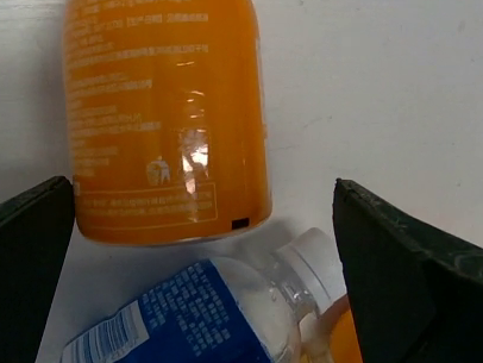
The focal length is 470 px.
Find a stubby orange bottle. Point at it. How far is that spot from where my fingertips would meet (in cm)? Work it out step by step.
Where the fingertips would meet: at (201, 189), depth ~ 14.9 cm
Stubby orange bottle: at (168, 135), depth ~ 12.3 cm
Forward = object depth - fingertip depth = 12.3 - 14.9 = -2.6 cm
Right of the fingertips ~ -0.8 cm
Down from the fingertips ~ -1.7 cm
Straight-line distance = sqrt(forward**2 + right**2 + down**2) = sqrt((-2.6)**2 + (-0.8)**2 + (-1.7)**2) = 3.2 cm
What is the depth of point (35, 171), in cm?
18.1
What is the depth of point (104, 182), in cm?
12.8
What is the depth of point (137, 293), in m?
0.207
